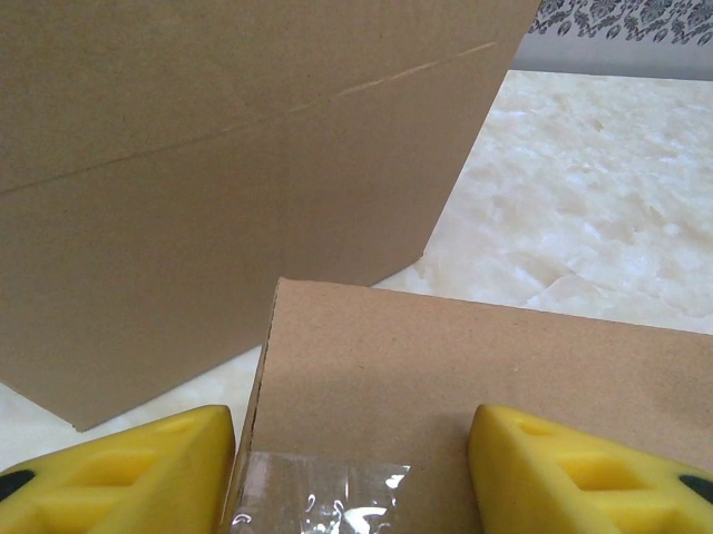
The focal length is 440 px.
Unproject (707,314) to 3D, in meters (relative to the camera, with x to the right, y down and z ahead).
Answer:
(0.275, 0.033, 0.332)

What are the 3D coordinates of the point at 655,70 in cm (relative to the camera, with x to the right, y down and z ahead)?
(36.1, -23.6, 51.0)

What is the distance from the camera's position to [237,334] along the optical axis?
23.6cm

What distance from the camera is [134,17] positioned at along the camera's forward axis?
0.092 m

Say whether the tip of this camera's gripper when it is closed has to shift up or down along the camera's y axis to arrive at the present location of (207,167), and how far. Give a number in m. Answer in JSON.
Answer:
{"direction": "up", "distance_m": 0.066}

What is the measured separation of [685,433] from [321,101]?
134mm

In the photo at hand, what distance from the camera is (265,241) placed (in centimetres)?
18.3

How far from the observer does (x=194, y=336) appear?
0.211 metres

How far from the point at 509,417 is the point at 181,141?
0.108 meters

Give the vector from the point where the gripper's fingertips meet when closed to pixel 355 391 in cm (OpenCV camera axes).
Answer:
(0.1, -0.8, 0.1)

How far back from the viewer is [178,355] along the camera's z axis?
0.709ft

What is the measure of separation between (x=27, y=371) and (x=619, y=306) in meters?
0.360

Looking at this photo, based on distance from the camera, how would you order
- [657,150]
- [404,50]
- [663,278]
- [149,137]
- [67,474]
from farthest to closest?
1. [657,150]
2. [663,278]
3. [404,50]
4. [149,137]
5. [67,474]

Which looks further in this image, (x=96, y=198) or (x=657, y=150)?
(x=657, y=150)

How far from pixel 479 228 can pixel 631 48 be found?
330 millimetres

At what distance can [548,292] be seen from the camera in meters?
0.320

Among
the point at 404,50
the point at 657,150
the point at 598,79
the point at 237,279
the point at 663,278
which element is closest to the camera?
the point at 404,50

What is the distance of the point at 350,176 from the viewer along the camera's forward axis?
18.1cm

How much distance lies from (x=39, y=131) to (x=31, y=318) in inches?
2.88

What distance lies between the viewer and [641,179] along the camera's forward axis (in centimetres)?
40.4

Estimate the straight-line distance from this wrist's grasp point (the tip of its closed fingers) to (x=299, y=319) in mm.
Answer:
27

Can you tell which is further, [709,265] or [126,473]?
[709,265]

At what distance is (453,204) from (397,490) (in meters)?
0.293

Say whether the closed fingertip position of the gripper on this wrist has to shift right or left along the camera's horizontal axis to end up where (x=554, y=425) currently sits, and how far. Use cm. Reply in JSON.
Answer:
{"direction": "right", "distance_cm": 3.8}

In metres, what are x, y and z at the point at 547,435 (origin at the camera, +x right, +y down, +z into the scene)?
(0.035, 0.029, 0.078)

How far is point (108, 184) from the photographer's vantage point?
0.119 m

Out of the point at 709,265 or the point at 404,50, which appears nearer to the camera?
the point at 404,50
